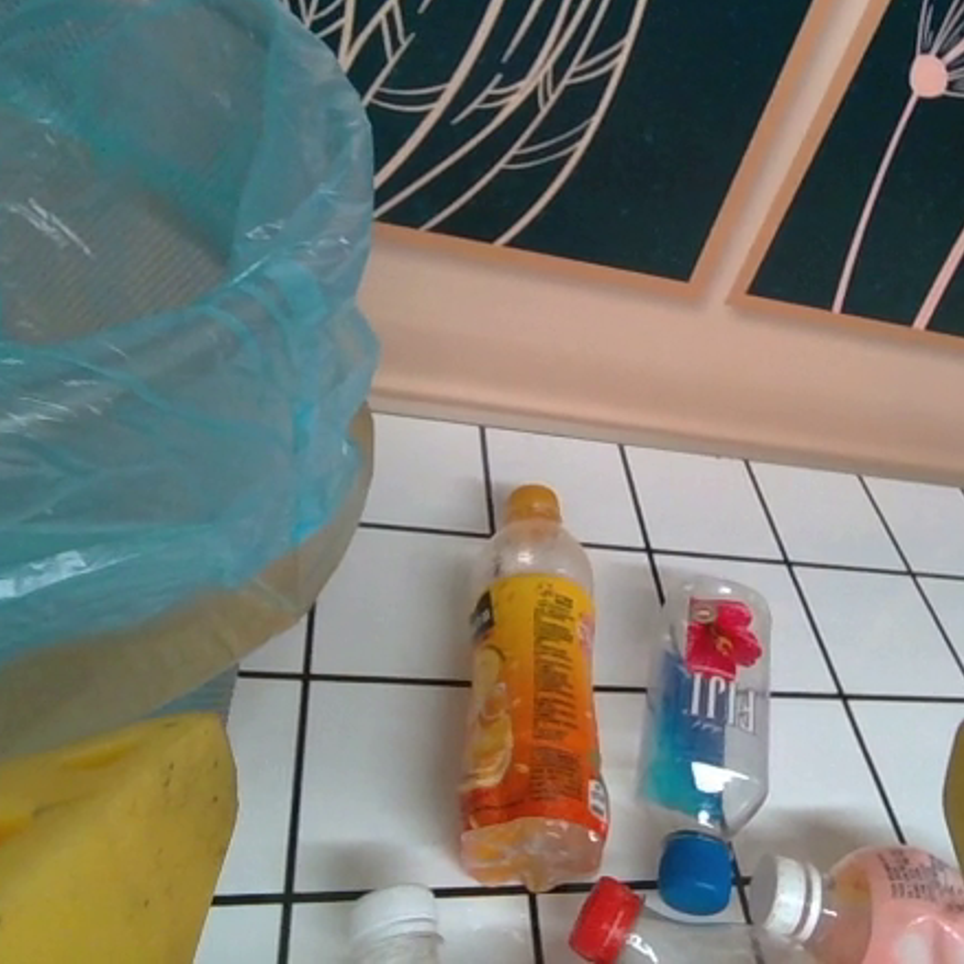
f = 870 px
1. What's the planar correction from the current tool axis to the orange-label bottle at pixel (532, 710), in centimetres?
It's 2.2 centimetres to the left and 19.2 centimetres down in the gripper's frame.
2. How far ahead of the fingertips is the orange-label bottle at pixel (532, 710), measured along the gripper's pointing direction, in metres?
About 0.208 metres.
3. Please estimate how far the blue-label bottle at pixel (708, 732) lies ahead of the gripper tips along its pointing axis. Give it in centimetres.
Approx. 22.6 centimetres.
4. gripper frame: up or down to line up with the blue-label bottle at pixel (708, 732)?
To aim directly at the blue-label bottle at pixel (708, 732), the end effector must shift, in its own frame, down.
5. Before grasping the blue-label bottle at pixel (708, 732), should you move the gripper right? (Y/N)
Y.
